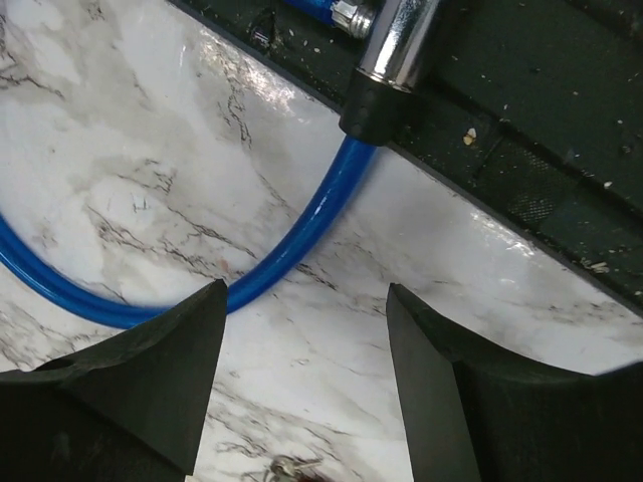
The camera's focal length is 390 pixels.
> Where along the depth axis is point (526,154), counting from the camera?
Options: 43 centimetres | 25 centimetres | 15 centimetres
15 centimetres
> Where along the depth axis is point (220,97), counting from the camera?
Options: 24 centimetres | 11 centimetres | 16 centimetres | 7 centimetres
16 centimetres
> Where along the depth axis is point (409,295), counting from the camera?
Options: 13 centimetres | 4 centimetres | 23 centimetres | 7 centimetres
13 centimetres
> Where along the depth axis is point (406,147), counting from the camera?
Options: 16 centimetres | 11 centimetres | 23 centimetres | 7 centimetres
16 centimetres
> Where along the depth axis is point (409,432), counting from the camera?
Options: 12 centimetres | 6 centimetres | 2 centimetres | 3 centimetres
12 centimetres
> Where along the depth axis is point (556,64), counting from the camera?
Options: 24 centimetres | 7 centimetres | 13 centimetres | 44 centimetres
13 centimetres
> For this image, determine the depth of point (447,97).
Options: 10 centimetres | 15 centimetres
15 centimetres
